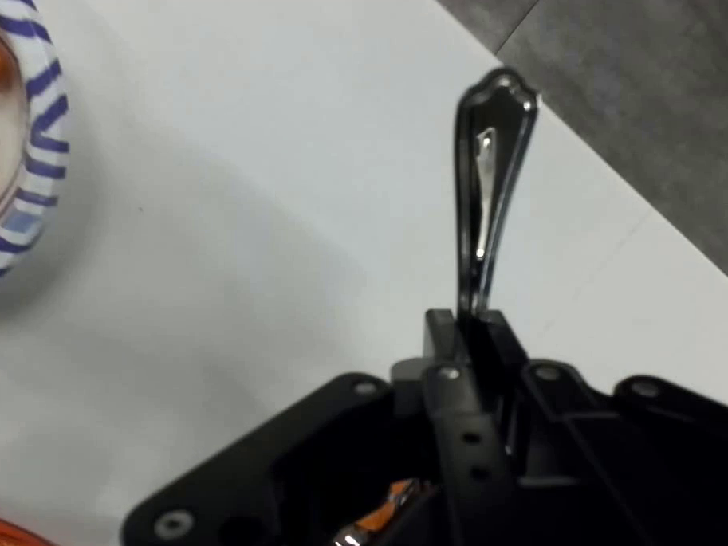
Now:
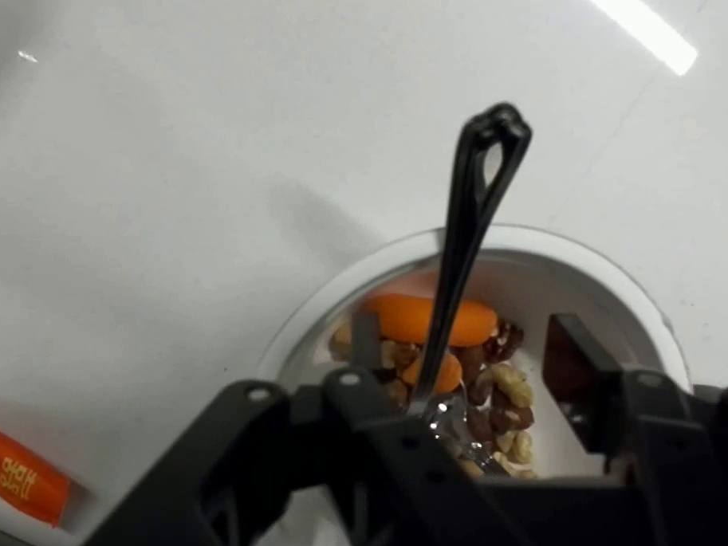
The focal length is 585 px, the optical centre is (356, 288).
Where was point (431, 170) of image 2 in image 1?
[394, 358]
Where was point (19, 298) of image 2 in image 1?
[60, 440]
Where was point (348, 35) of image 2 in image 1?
[335, 260]
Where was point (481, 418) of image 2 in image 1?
hidden
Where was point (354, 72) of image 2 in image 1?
[337, 287]
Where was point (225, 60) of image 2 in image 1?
[234, 276]
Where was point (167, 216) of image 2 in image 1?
[180, 386]
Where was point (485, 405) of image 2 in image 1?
hidden
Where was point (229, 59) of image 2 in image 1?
[237, 275]
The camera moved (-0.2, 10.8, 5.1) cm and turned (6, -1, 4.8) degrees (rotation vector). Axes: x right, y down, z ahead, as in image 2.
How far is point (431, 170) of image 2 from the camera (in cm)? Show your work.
Match in image 1: (394, 358)
Lens distortion: small
Without the rotation = (394, 358) rotated by (-6, 1, -4.8) degrees = (413, 417)
Shift in y = 417 - 170 = 247 px
Pixels from centre = 417 - 288 = 129 px
Depth = (focal length · move down - pixels from centre · move ahead) / shift = (585 · 10.8 - 129 · 5.1) / 247 = (6318 - 657.9) / 247 = 5660.1 / 247 = 22.9 cm
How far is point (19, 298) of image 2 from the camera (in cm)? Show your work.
Match in image 1: (60, 440)
Lens distortion: small
Without the rotation = (60, 440) rotated by (-6, 1, -4.8) degrees = (79, 531)
Shift in y = 531 - 298 = 233 px
Pixels from centre = 531 - 288 = 243 px
Depth = (focal length · move down - pixels from centre · move ahead) / shift = (585 · 10.8 - 243 · 5.1) / 233 = (6318 - 1239.3) / 233 = 5078.7 / 233 = 21.8 cm
